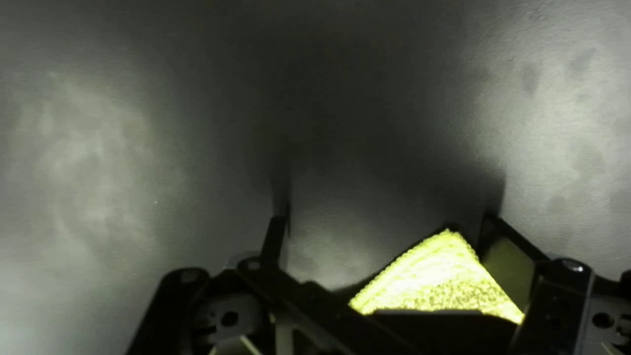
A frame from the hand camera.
What's the depth to the towel seen at (438, 276), in inches? around 6.5 inches
Where along the depth axis is the spot at (448, 85), counting from the camera, in inches? around 5.6 inches
Need depth of the spot at (587, 140) from the camera. Answer in inches. around 5.8 inches
Please tell me the depth of the spot at (91, 94) as seen from the camera. Answer in inches. around 5.9 inches
Depth of the spot at (268, 179) from the viewer, in inches? around 6.3 inches
